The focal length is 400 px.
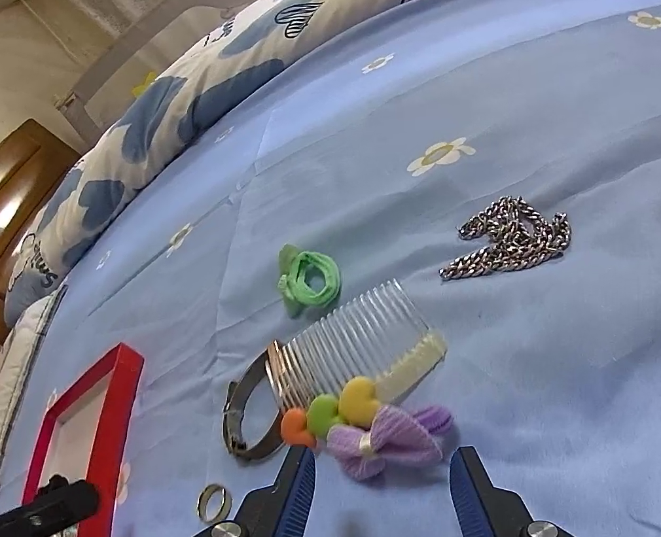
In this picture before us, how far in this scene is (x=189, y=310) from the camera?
336 mm

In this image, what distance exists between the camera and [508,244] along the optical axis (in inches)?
7.32

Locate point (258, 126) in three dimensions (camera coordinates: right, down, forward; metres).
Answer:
(-0.113, -0.223, 0.595)

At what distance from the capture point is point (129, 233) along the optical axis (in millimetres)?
695

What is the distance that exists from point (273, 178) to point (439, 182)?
205 millimetres

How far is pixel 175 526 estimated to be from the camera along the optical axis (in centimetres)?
18.6

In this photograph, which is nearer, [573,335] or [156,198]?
[573,335]

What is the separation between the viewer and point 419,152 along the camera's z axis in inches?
11.28

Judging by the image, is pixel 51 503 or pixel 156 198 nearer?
pixel 51 503

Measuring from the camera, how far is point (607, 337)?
12.2 centimetres

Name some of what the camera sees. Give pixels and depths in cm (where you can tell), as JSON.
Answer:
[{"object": "silver chain", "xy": [512, 242]}, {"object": "clear comb", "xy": [361, 337]}, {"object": "light green hair tie", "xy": [310, 281]}, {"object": "purple bow", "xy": [387, 442], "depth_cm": 12.5}]

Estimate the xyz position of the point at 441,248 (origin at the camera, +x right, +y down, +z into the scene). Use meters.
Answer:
(0.059, -0.012, 0.212)

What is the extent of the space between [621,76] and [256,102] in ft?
2.08

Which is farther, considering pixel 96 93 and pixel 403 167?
pixel 96 93

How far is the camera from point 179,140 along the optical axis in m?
0.82

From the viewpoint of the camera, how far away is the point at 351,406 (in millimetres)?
153

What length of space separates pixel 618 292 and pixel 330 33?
728 millimetres

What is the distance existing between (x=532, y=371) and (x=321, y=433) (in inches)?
3.52
